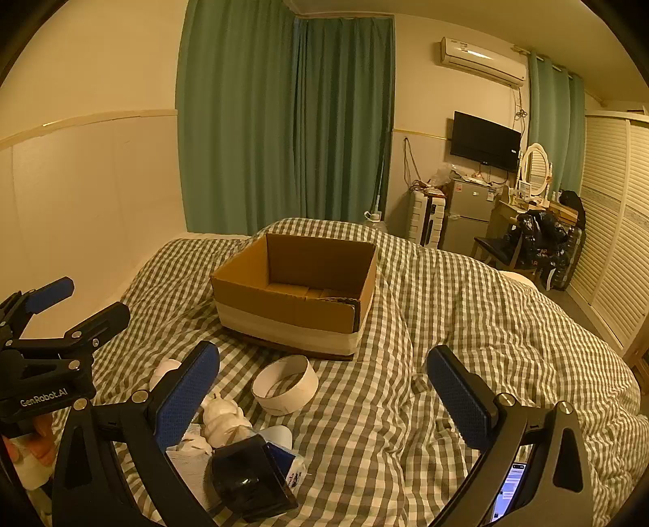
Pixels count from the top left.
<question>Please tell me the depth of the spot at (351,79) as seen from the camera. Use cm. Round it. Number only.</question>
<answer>186</answer>
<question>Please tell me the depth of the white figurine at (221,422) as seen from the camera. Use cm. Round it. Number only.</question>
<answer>20</answer>
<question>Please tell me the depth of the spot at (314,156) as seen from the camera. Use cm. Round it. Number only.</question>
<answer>229</answer>
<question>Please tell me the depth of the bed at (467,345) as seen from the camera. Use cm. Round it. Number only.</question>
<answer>40</answer>
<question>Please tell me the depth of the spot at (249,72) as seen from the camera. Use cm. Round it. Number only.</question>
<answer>119</answer>
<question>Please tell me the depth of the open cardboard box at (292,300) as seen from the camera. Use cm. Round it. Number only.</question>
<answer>31</answer>
